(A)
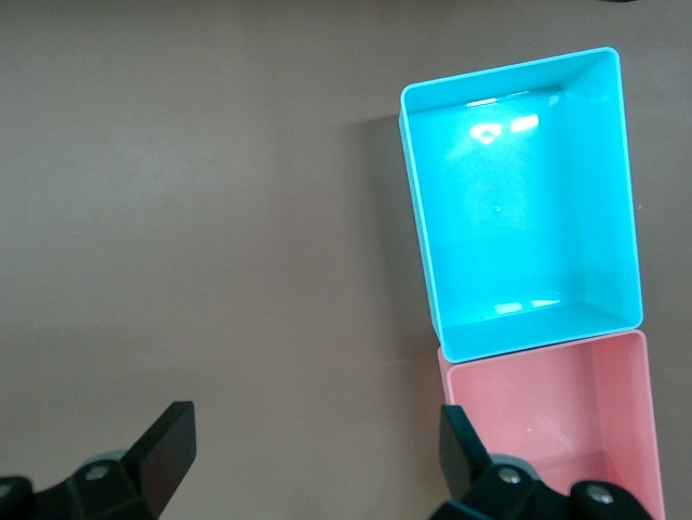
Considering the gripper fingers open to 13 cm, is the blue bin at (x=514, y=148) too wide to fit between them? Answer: yes
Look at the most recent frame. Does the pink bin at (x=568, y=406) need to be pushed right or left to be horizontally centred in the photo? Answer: left
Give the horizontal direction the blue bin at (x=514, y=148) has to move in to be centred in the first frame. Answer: left
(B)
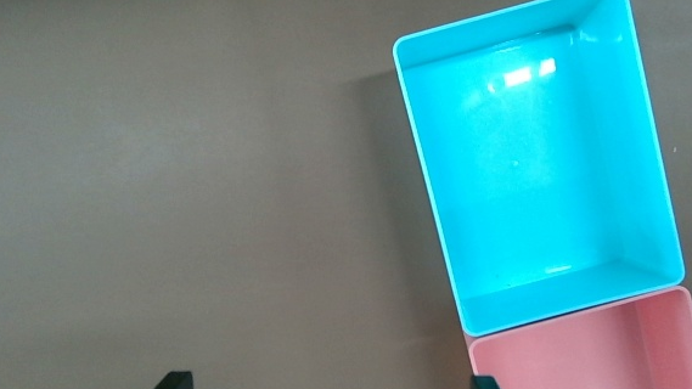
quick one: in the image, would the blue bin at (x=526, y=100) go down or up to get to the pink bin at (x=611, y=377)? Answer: down
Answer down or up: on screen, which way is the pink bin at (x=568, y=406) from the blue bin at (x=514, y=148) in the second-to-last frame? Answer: down
